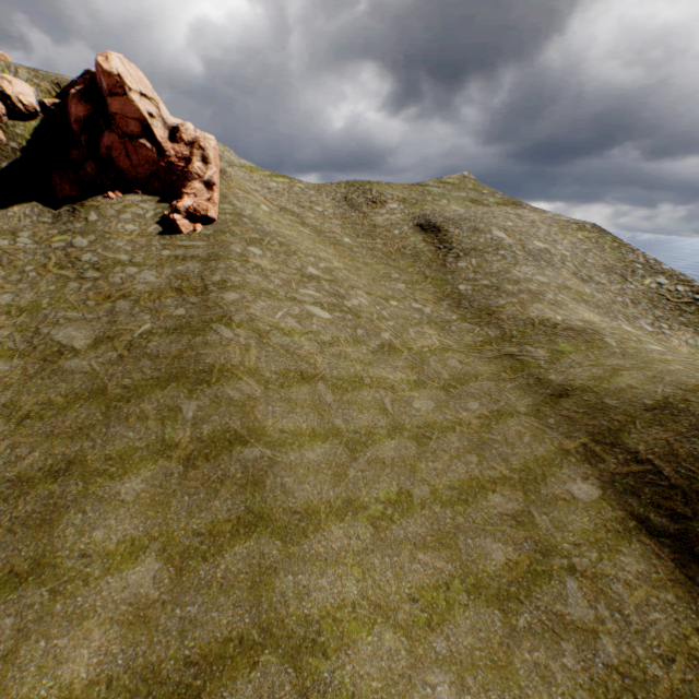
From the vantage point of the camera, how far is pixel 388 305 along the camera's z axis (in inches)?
968

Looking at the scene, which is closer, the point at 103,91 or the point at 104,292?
the point at 104,292

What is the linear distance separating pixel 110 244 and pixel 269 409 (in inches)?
618

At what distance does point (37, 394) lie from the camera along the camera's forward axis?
1392cm

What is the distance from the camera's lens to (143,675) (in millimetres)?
8438

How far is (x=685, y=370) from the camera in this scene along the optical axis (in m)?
16.5

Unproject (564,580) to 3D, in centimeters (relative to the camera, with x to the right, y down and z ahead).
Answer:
(670, 721, 1091)

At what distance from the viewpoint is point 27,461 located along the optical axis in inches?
474

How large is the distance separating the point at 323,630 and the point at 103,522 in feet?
24.0

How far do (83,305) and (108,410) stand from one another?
24.0ft

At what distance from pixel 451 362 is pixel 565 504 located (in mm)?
9214

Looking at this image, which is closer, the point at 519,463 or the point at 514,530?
the point at 514,530

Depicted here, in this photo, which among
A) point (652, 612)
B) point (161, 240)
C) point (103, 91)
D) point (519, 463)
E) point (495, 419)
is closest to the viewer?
point (652, 612)

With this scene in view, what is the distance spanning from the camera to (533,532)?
475 inches

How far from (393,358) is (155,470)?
41.2ft

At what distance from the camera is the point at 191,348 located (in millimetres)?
15773

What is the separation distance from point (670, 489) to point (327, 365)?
1394cm

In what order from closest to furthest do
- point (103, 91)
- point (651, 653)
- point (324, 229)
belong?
point (651, 653) < point (103, 91) < point (324, 229)

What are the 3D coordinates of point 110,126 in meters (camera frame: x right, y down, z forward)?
(-16.34, -15.30, 23.94)

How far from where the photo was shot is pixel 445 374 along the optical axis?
63.2ft

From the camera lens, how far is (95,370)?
48.8ft

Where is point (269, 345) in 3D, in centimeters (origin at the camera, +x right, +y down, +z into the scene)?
(-389, -19, 1694)

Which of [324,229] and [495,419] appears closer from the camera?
[495,419]
